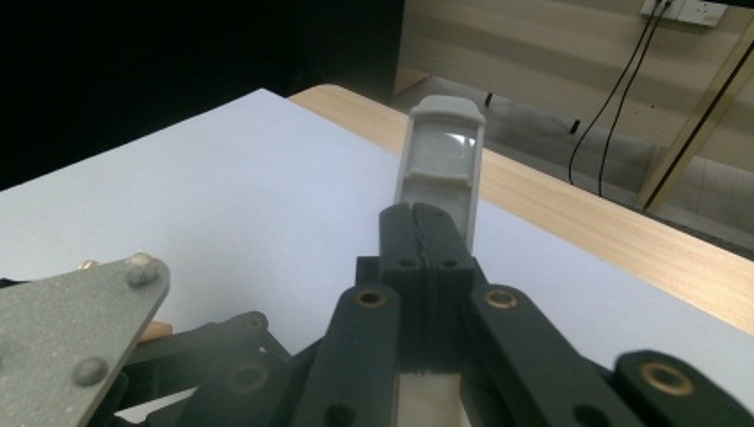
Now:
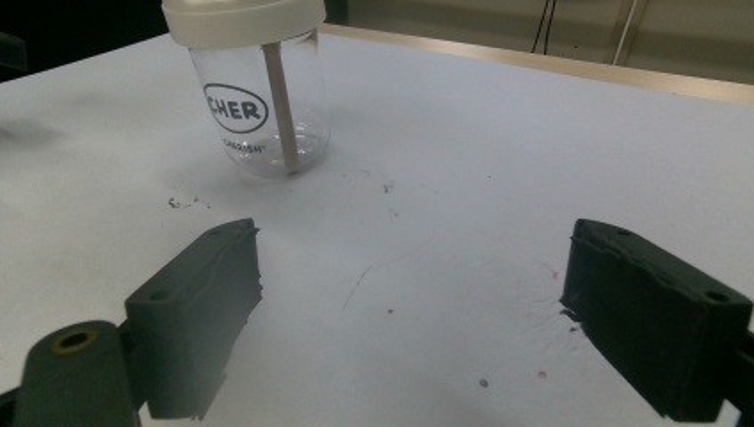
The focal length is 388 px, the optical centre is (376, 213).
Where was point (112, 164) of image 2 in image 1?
out of view
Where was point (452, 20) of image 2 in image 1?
[515, 55]
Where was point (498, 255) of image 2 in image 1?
out of view
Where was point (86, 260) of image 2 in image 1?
out of view
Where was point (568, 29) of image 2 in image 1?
[648, 87]
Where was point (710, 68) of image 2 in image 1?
out of view
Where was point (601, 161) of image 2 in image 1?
out of view
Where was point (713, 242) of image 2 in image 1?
out of view
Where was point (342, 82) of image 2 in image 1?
hidden
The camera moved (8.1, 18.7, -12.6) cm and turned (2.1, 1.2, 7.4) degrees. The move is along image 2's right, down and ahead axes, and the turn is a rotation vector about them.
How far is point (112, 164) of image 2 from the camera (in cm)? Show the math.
Same point in image 1: out of view, so can't triangulate
Depth by eye ~ 27.7 cm
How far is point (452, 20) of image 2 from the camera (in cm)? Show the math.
Same point in image 1: (515, 55)
Lens distortion: small
With the camera's turn undone = (515, 55) rotated by (-2.1, -1.2, -7.4) degrees = (484, 57)
Shift in y = 57 - 20 = 37 px
Pixels from centre = 57 - 213 = -156 px
Depth = (focal length * move down - pixels from centre * move ahead) / shift = (388 * 18.7 - (-156) * (-12.6)) / 37 = (7255.6 - 1965.6) / 37 = 5290 / 37 = 143.0 cm
